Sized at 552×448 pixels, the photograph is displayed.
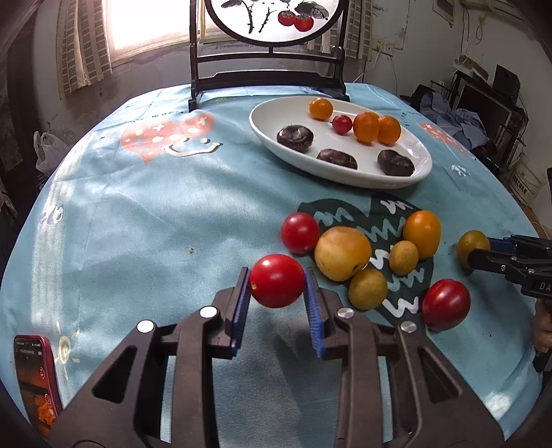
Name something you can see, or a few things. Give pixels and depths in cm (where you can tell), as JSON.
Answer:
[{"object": "red plum", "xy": [446, 304], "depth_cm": 9.8}, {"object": "red tomato", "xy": [276, 281], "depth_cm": 10.3}, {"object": "round painted screen", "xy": [269, 69]}, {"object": "large yellow fruit", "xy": [343, 253], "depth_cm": 12.7}, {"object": "blue cloth", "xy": [138, 224], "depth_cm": 16.1}, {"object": "white oval plate", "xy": [345, 174], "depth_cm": 17.5}]

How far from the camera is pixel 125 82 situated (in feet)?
2.33

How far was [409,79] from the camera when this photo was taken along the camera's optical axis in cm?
97.9

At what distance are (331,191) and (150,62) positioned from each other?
1.12 metres

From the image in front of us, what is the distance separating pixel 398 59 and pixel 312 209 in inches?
56.64

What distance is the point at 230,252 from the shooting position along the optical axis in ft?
0.51

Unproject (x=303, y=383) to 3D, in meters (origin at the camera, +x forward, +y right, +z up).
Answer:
(0.095, 0.016, -0.096)

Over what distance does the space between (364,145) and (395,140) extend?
0.186 feet

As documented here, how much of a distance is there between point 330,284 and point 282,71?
47.3cm

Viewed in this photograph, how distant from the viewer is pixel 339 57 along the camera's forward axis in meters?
0.39

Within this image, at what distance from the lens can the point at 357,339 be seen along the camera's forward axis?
0.205 ft

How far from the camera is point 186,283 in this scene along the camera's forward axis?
0.436ft

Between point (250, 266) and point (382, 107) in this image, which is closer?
point (250, 266)

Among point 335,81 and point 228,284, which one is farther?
point 335,81

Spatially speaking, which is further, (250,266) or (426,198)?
(426,198)

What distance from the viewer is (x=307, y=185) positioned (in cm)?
20.1

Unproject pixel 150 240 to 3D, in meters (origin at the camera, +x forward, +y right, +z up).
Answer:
(0.151, -0.103, -0.018)

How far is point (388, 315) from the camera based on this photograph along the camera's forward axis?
0.408ft
